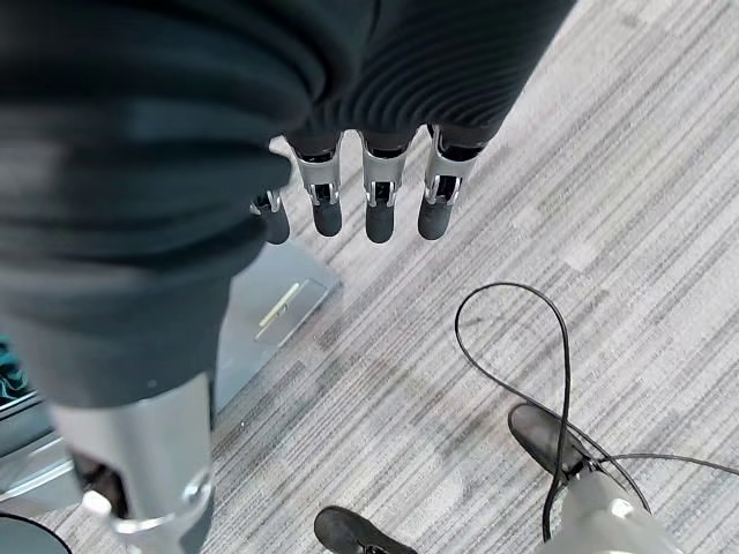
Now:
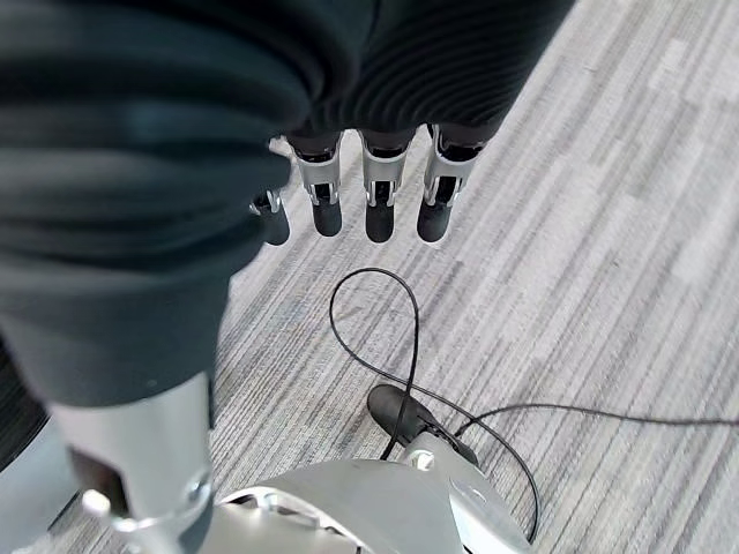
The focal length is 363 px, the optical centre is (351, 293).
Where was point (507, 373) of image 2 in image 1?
[638, 419]
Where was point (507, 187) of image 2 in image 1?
[677, 215]
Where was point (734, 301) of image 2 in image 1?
out of view
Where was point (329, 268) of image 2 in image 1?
[451, 270]
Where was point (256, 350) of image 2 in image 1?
[366, 340]
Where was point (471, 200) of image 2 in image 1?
[631, 223]
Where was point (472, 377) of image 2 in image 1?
[598, 416]
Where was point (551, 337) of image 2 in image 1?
[695, 391]
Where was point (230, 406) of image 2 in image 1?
[336, 389]
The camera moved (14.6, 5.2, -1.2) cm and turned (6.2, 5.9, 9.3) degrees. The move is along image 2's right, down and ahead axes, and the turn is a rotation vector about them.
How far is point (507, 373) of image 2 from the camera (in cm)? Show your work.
Same point in image 1: (638, 419)
Lens distortion: small
Without the rotation = (638, 419) rotated by (-6.2, -5.9, -9.3) degrees = (609, 409)
Parallax in x = 609 - 507 = 102 px
Pixels from centre = 609 - 351 = 258 px
Depth = (focal length * move right - pixels from centre * move ahead) / parallax = (363 * 14.6 - 258 * (-1.2)) / 102 = (5299.8 - (-309.6)) / 102 = 5609.4 / 102 = 55.0 cm
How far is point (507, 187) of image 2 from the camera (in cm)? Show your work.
Same point in image 1: (677, 215)
Lens distortion: small
Without the rotation = (677, 215) rotated by (-6.2, -5.9, -9.3) degrees = (597, 216)
Parallax in x = 597 - 507 = 90 px
Pixels from centre = 597 - 351 = 246 px
Depth = (focal length * move right - pixels from centre * move ahead) / parallax = (363 * 14.6 - 246 * (-1.2)) / 90 = (5299.8 - (-295.2)) / 90 = 5595 / 90 = 62.2 cm
